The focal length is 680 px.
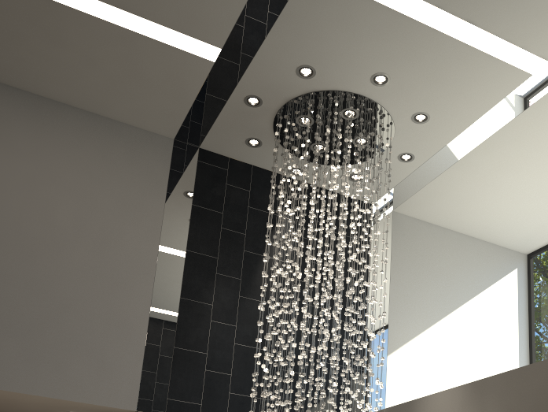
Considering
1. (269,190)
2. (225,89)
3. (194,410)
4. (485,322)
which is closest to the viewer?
(194,410)

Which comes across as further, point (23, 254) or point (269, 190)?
point (269, 190)

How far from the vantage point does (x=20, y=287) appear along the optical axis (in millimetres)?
6672

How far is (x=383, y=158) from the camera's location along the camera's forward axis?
8035 mm

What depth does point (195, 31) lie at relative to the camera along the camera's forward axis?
6.63 metres

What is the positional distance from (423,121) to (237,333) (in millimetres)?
2971

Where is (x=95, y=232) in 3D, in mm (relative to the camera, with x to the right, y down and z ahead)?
(-1845, 288, 7232)

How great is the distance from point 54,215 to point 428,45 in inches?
155

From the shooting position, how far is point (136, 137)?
26.0 ft

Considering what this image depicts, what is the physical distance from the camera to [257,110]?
7.51m

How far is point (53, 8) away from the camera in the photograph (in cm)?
657

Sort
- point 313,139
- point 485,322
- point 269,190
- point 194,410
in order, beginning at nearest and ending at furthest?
point 194,410
point 313,139
point 269,190
point 485,322

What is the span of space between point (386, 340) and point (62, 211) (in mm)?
3969

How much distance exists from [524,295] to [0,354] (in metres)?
6.83

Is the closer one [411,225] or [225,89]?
[225,89]

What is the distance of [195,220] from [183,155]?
0.79 meters

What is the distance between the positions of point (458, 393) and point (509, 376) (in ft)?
2.42

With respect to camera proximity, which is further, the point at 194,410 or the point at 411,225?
the point at 411,225

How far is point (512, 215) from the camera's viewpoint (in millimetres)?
8849

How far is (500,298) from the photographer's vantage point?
9.21 m

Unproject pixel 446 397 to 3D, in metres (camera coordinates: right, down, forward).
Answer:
(1.79, 1.94, 6.73)

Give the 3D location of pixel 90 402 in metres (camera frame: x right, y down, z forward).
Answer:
(-1.80, 1.88, 6.44)

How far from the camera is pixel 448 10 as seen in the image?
612 cm
